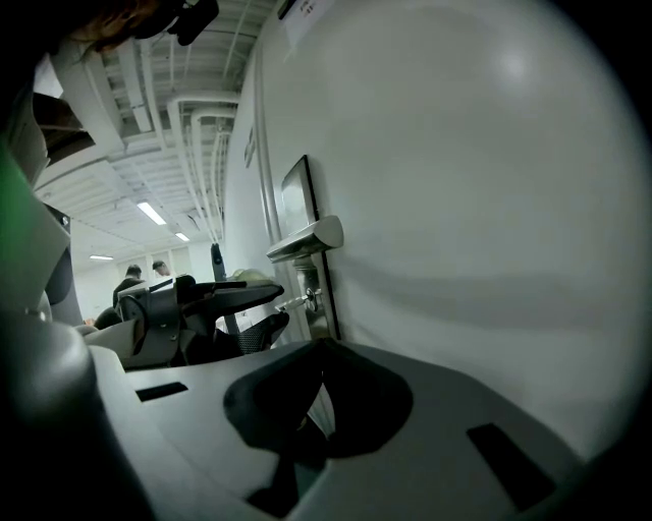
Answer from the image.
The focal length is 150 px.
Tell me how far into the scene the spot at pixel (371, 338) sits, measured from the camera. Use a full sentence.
Along the camera's viewing axis, the spot at pixel (371, 338) is 6 inches out.
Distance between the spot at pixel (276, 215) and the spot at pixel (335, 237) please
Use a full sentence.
Measured in 3D, the distance from the spot at pixel (276, 215) to the spot at pixel (335, 237) is 11 inches.
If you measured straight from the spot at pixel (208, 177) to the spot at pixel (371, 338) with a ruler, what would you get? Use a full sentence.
The spot at pixel (208, 177) and the spot at pixel (371, 338) sit about 98 inches from each other.
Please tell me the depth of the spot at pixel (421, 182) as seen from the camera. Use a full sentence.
Seen from the camera, the spot at pixel (421, 182) lies at a depth of 4 inches.
